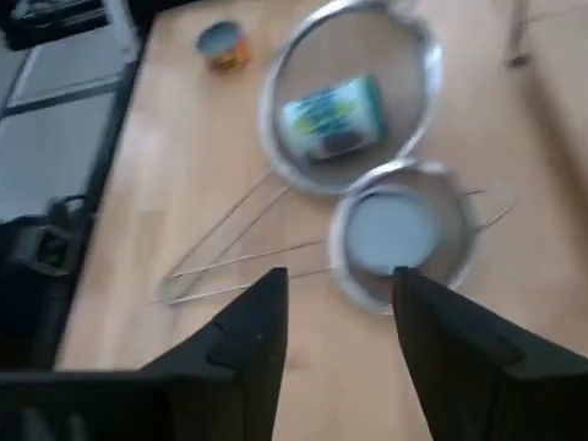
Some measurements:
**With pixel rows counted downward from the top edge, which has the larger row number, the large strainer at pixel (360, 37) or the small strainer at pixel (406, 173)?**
the small strainer

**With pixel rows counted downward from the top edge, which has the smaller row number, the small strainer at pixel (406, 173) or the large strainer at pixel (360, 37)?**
the large strainer

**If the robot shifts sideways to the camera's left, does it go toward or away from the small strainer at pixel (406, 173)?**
away from

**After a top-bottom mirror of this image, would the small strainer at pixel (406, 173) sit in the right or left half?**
right

